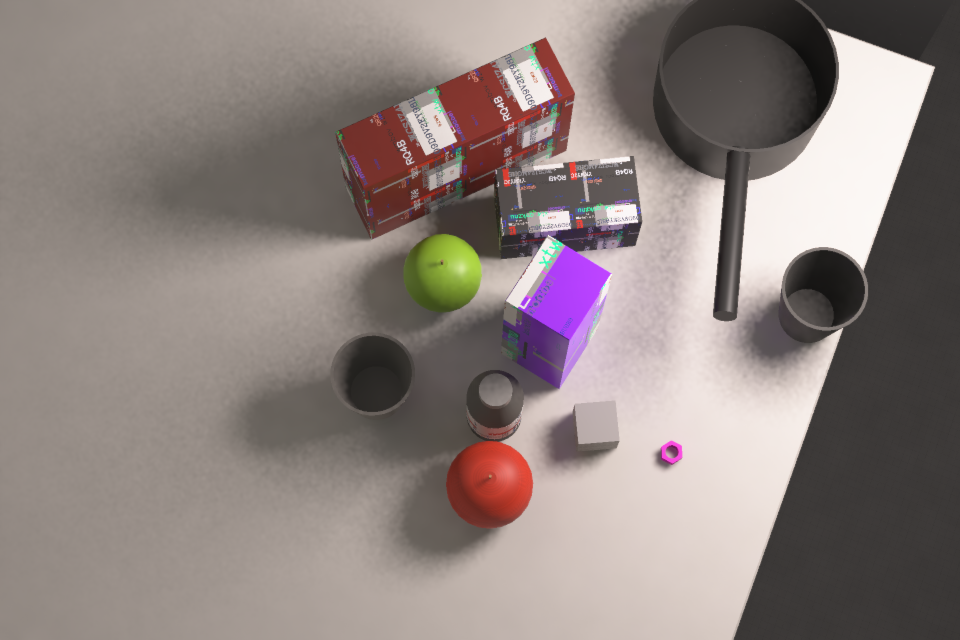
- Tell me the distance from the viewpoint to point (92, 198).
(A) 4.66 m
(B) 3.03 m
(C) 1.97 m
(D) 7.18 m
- (C)
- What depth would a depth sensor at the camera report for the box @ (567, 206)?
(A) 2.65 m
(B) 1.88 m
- (B)
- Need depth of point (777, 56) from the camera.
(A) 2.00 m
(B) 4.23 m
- (A)
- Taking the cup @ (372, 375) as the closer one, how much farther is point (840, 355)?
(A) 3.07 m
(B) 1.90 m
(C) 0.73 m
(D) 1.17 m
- (C)
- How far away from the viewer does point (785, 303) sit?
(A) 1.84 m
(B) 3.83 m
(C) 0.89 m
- (A)
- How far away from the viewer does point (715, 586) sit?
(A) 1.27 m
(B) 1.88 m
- (B)
